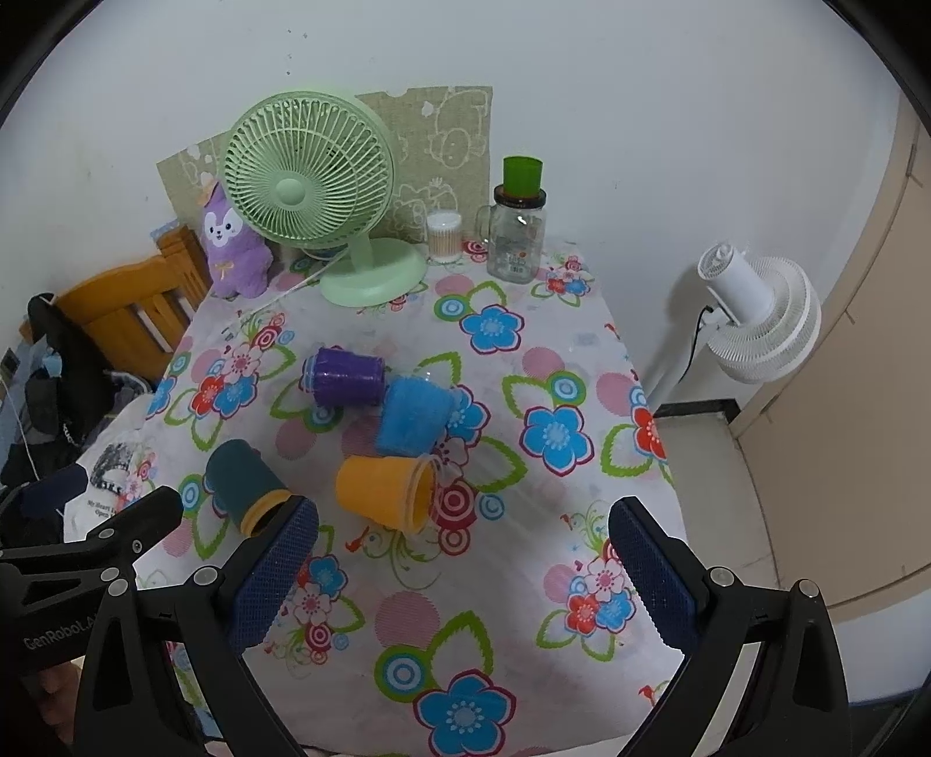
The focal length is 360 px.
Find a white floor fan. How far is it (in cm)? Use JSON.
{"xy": [764, 326], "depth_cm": 48.8}
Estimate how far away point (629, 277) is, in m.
0.69
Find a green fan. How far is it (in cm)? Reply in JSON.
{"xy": [308, 161], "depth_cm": 27.9}
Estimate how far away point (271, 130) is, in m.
0.24
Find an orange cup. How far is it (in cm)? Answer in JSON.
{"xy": [389, 490], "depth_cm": 27.8}
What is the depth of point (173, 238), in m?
0.45
